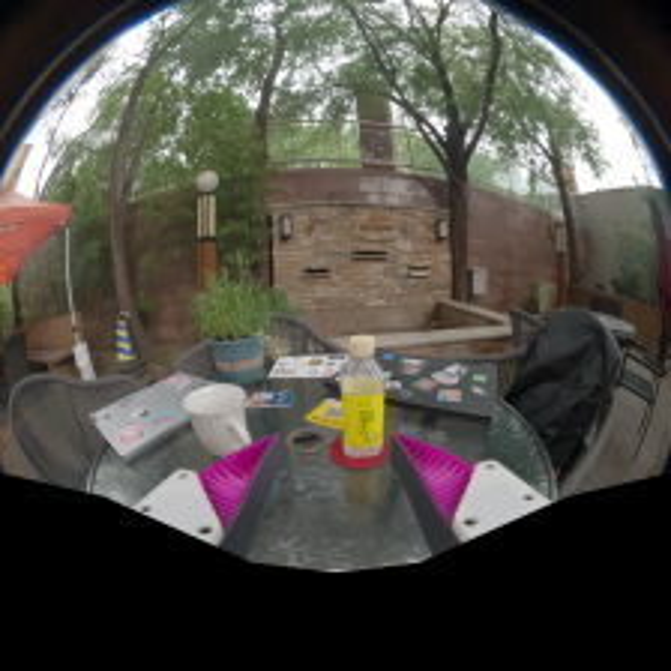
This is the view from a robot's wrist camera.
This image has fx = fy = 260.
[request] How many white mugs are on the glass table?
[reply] There is one white mug on the table.
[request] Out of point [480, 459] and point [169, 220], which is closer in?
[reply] point [480, 459]
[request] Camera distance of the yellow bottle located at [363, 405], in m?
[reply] around 0.27 m
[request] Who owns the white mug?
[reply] The photo can't show who owns the mug, so I can't tell.
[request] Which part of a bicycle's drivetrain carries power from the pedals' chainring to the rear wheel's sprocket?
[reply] The chain
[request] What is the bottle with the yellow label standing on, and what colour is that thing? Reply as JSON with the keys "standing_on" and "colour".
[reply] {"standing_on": "coaster", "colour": "red"}
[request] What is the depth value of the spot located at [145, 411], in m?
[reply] around 0.35 m
